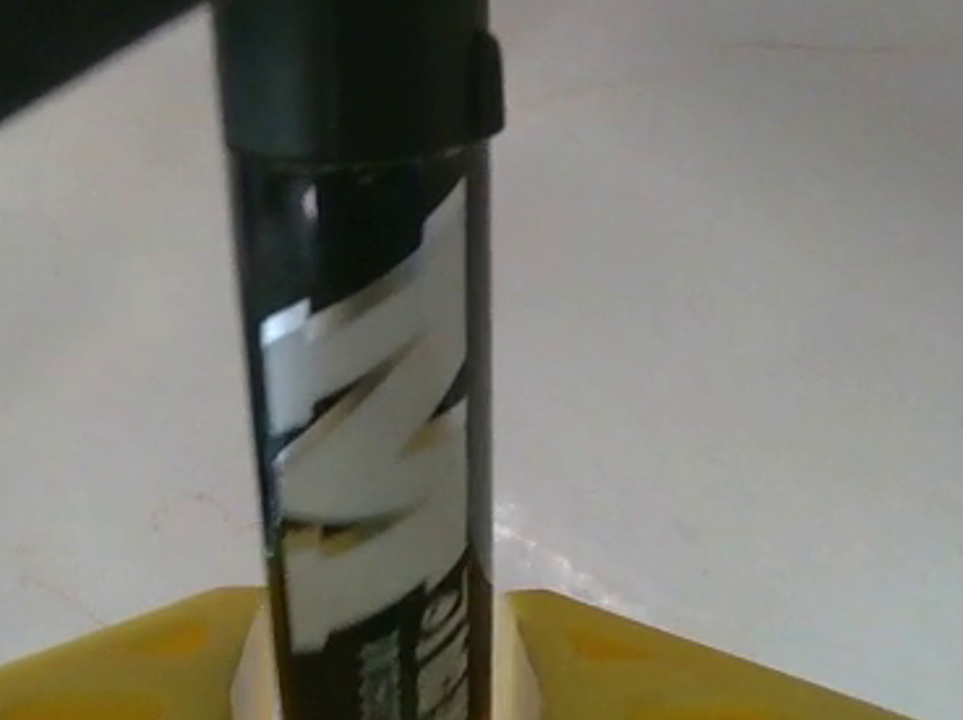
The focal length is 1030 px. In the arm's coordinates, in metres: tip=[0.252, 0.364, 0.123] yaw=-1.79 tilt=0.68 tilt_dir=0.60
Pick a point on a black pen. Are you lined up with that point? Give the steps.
Black pen: at (358, 429)
Going straight down, the gripper lands at: (684, 446)
Error right in the picture ≈ 0.013 m (measured in the arm's xy plane; from this camera angle, the point appears left of the landing spot)
Error up in the picture ≈ 0.024 m
Picture right, in the arm's axes = (cos(yaw), sin(yaw)) = (cos(-1.79), sin(-1.79)) = (-0.217, -0.976)
Picture up, in the arm's axes = (-sin(yaw), cos(yaw)) = (0.976, -0.217)
Move = error right × picture right + error up × picture up = 0.013 × (-0.217, -0.976) + 0.024 × (0.976, -0.217) = (0.021, -0.018) m
Goal = tip + move = (0.252, 0.364) + (0.021, -0.018) = (0.273, 0.346) m
Distance to move = √(0.021² + (-0.018)²) = 0.028 m
Lined up (within 0.02 m)? 0.028 ≥ 0.02, so no
